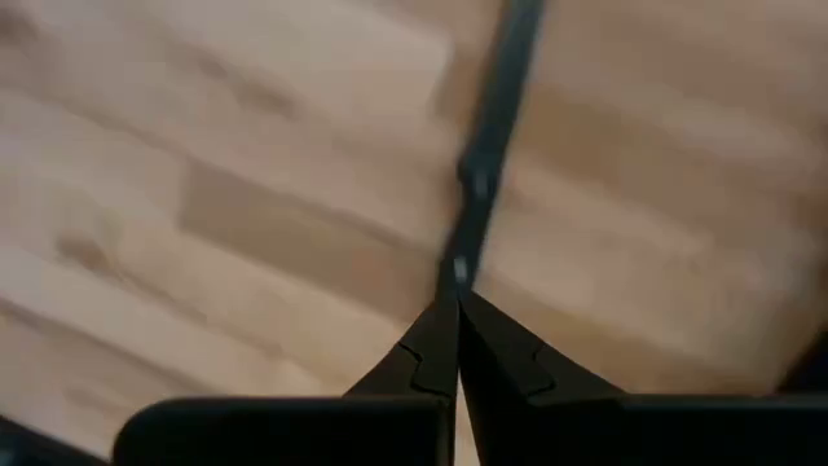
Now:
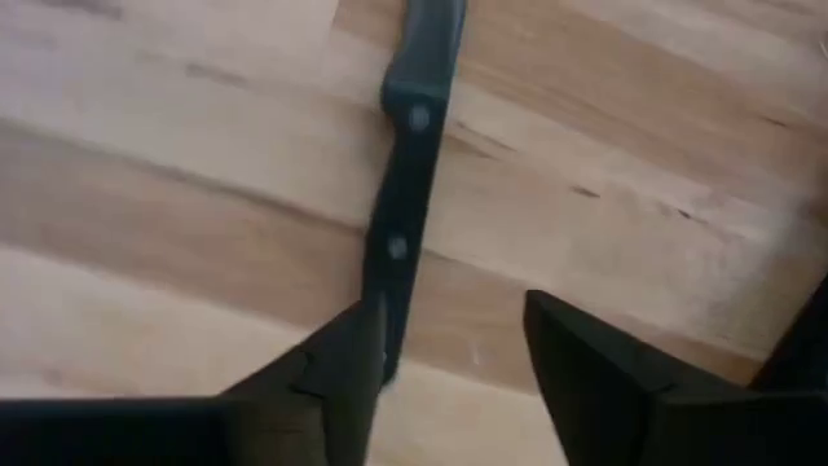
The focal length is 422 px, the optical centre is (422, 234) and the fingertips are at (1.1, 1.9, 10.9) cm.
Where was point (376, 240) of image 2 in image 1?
[446, 263]
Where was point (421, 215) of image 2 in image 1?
[478, 244]
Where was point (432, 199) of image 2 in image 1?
[489, 236]
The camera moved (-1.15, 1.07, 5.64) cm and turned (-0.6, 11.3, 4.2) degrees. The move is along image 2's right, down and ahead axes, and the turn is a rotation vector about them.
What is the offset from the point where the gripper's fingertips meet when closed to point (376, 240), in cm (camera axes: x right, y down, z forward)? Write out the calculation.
In image 1: (446, 263)
Lens distortion: small, but there's too little parallax to triangulate reliably
Depth ≈ 14.1 cm
Right of the camera = (x - centre x) * depth / focal length = (376 - 422) * 14.1 / 422 = -1.5 cm
Down from the camera = (y - centre y) * depth / focal length = (240 - 234) * 14.1 / 422 = 0.2 cm
From the fingertips = (right, down, depth) - fingertips = (-1.5, 0.2, 14.1) - (1.1, 1.9, 10.9) = (-2.6, -1.7, 3.2) cm
Between the fingers? no
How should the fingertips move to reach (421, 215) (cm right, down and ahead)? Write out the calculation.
In image 1: (478, 244)
Lens distortion: small
Without the rotation = (478, 244) rotated by (0.6, -11.3, -4.2) degrees = (395, 238)
Shift in x = 395 - 421 = -26 px
Pixels from centre = 395 - 422 = -27 px
Depth = (focal length * move right - pixels from centre * move ahead) / shift = (422 * (-1.15) - (-27) * 5.64) / (-26) = (-485.3 - (-152.28)) / (-26) = -333.02 / (-26) = 12.8 cm
Right of the camera = (x - centre x) * depth / focal length = (421 - 422) * 12.8 / 422 = 0.0 cm
Down from the camera = (y - centre y) * depth / focal length = (215 - 234) * 12.8 / 422 = -0.6 cm
From the fingertips = (right, down, depth) - fingertips = (0.0, -0.6, 12.8) - (1.1, 1.9, 10.9) = (-1.1, -2.5, 1.9) cm
Between the fingers? no
